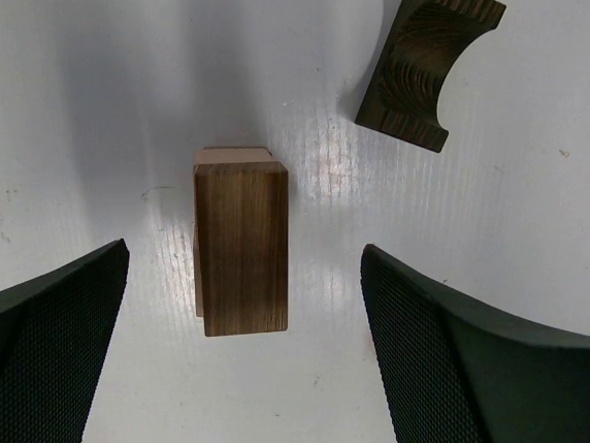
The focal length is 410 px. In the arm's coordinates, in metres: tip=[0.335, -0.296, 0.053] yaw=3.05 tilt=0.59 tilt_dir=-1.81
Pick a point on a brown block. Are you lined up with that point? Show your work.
Brown block: at (241, 262)
Spot straight below the gripper: (242, 250)
Error right in the image ≈ -0.001 m
Error up in the image ≈ 0.001 m
Image right, in the arm's axes = (cos(yaw), sin(yaw)) = (cos(3.05), sin(3.05)) = (-0.996, 0.091)
Image up, in the arm's axes = (-sin(yaw), cos(yaw)) = (-0.091, -0.996)
Move = error right · image right + error up · image up = -0.001 · (-0.996, 0.091) + 0.001 · (-0.091, -0.996) = (0.001, -0.001) m
New position = tip + move = (0.335, -0.296) + (0.001, -0.001) = (0.336, -0.297) m
Distance to move = √(0.001² + (-0.001)²) = 0.001 m
Lined up (within 0.02 m)? 0.001 < 0.02, so yes
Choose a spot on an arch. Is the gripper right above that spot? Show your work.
Arch: at (410, 55)
Spot straight below the gripper: (242, 250)
Error right in the image ≈ 0.071 m
Error up in the image ≈ 0.071 m
Image right, in the arm's axes = (cos(yaw), sin(yaw)) = (cos(3.05), sin(3.05)) = (-0.996, 0.091)
Image up, in the arm's axes = (-sin(yaw), cos(yaw)) = (-0.091, -0.996)
Move = error right · image right + error up · image up = 0.071 · (-0.996, 0.091) + 0.071 · (-0.091, -0.996) = (-0.077, -0.064) m
New position = tip + move = (0.335, -0.296) + (-0.077, -0.064) = (0.258, -0.360) m
Distance to move = √((-0.077)² + (-0.064)²) = 0.100 m
Lined up (within 0.02 m)? 0.100 ≥ 0.02, so no
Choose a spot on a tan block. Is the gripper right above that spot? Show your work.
Tan block: at (229, 155)
Spot straight below the gripper: (242, 250)
Error right in the image ≈ -0.004 m
Error up in the image ≈ 0.032 m
Image right, in the arm's axes = (cos(yaw), sin(yaw)) = (cos(3.05), sin(3.05)) = (-0.996, 0.091)
Image up, in the arm's axes = (-sin(yaw), cos(yaw)) = (-0.091, -0.996)
Move = error right · image right + error up · image up = -0.004 · (-0.996, 0.091) + 0.032 · (-0.091, -0.996) = (0.001, -0.032) m
New position = tip + move = (0.335, -0.296) + (0.001, -0.032) = (0.336, -0.328) m
Distance to move = √(0.001² + (-0.032)²) = 0.032 m
Lined up (within 0.02 m)? 0.032 ≥ 0.02, so no
